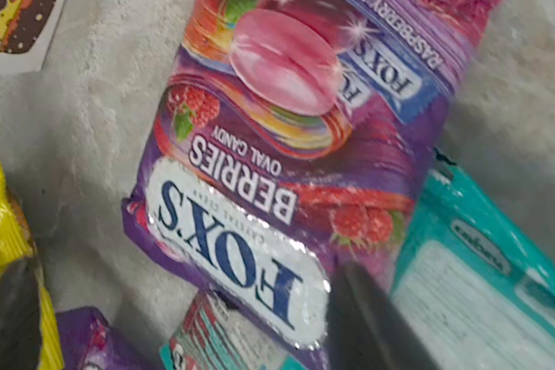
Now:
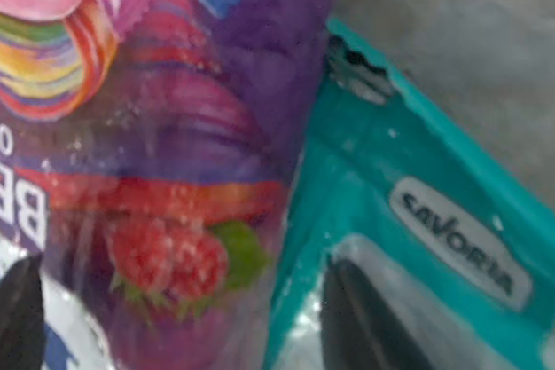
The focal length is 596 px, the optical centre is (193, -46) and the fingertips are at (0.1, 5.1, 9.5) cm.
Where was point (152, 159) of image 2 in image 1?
[366, 181]
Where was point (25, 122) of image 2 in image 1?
[291, 160]
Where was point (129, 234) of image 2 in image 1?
[345, 214]
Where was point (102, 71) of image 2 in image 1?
[342, 140]
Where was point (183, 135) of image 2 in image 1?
[386, 171]
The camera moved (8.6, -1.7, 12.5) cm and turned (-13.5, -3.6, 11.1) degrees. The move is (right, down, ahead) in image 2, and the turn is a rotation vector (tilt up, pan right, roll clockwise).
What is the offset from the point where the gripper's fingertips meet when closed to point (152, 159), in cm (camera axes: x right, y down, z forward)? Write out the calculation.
Match in image 1: (366, 181)
Lens distortion: small
Corrected for the turn = (366, 181) rotated by (13.5, 3.6, -11.1) degrees = (423, -4)
Disparity in x = 423 - 152 = 271 px
Pixels from centre = 423 - 193 = 230 px
Depth = (focal length × move right - pixels from centre × move ahead) / disparity = (596 × 8.6 - 230 × 12.5) / 271 = (5125.6 - 2875) / 271 = 2250.6 / 271 = 8.3 cm
Right of the camera ≈ -0.6 cm
Down from the camera ≈ 2.7 cm
From the fingertips = (right, down, depth) - fingertips = (-0.6, 2.7, 8.3) - (0.1, 5.1, 9.5) = (-0.7, -2.4, -1.2) cm
If I closed now, would that point be between the fingertips? no
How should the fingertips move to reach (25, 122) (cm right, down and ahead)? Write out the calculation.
Match in image 1: (291, 160)
Lens distortion: small
Corrected for the turn = (291, 160) rotated by (13.5, 3.6, -11.1) degrees = (348, -10)
Disparity in x = 348 - 25 = 323 px
Pixels from centre = 348 - 193 = 155 px
Depth = (focal length × move right - pixels from centre × move ahead) / disparity = (596 × 8.6 - 155 × 12.5) / 323 = (5125.6 - 1937.5) / 323 = 3188.1 / 323 = 9.9 cm
Right of the camera ≈ -2.8 cm
Down from the camera ≈ 2.6 cm
From the fingertips = (right, down, depth) - fingertips = (-2.8, 2.6, 9.9) - (0.1, 5.1, 9.5) = (-2.9, -2.5, 0.4) cm
If I closed now, would that point be between the fingertips? no
